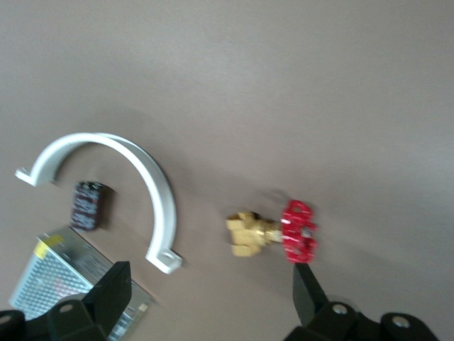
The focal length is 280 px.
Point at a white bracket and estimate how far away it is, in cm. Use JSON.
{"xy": [159, 255], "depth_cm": 26.8}
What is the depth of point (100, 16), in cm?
26.3
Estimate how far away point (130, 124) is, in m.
0.27
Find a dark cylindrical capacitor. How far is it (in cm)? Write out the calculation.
Location: (90, 193)
Opposite edges: (86, 231), (93, 182)
Apparent span = √((93 − 86)² + (231 − 182)²) = 49 px
Actual span ≈ 5.0 cm
Distance from the camera = focal length × actual span / apparent span = 280 × 5.0 / 49 = 28.6 cm
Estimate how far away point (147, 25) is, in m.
0.25
